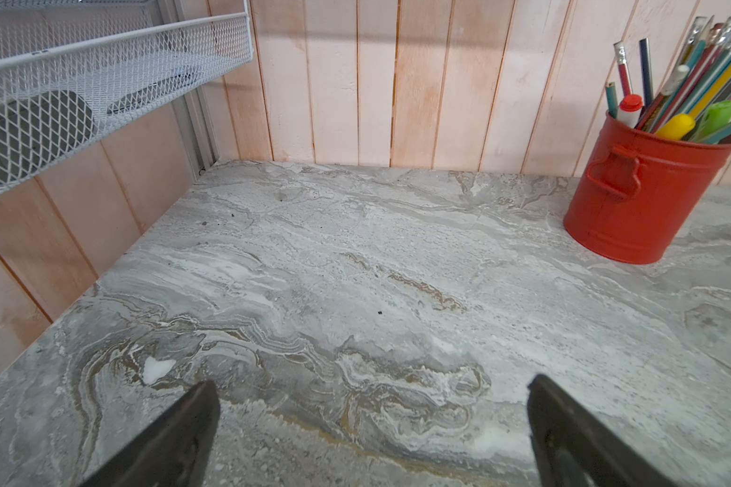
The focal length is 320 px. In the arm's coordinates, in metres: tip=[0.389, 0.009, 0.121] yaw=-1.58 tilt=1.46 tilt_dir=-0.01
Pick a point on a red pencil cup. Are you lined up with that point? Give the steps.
Red pencil cup: at (637, 196)
Spot straight below the gripper: below the picture
Offset right in the picture ≈ 0.231 m
Offset up in the picture ≈ 0.182 m
Picture right, in the arm's axes = (cos(yaw), sin(yaw)) = (cos(-1.58), sin(-1.58)) = (-0.009, -1.000)
Picture up, in the arm's axes = (-sin(yaw), cos(yaw)) = (1.000, -0.009)
Move = offset right × picture right + offset up × picture up = 0.231 × (-0.009, -1.000) + 0.182 × (1.000, -0.009) = (0.180, -0.233) m
New position = tip + move = (0.389, 0.009) + (0.180, -0.233) = (0.569, -0.224) m
Distance to move = √(0.180² + (-0.233)²) = 0.294 m
Lined up (within 0.02 m)? 0.294 ≥ 0.02, so no
